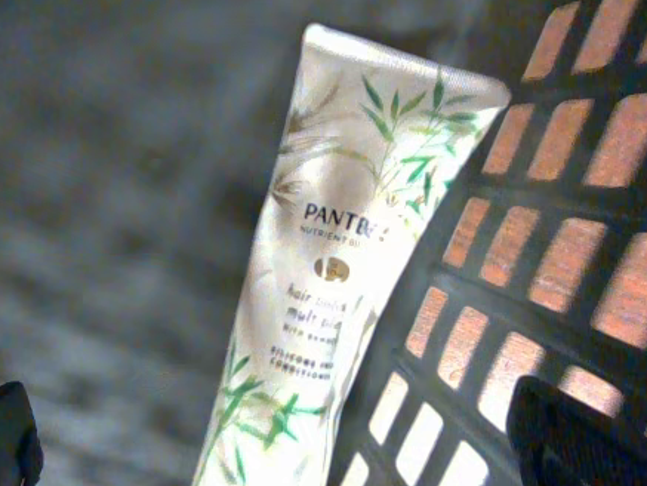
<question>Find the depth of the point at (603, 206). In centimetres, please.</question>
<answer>13.4 cm from the camera.</answer>
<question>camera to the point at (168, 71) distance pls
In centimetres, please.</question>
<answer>Looks like 17.2 cm.</answer>
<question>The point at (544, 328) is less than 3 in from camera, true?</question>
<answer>No</answer>
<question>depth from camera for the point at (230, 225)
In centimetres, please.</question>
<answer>It's roughly 18.7 cm from the lens.</answer>
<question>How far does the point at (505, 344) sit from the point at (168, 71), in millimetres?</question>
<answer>That's roughly 147 mm.</answer>
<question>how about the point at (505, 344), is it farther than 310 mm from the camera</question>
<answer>No</answer>
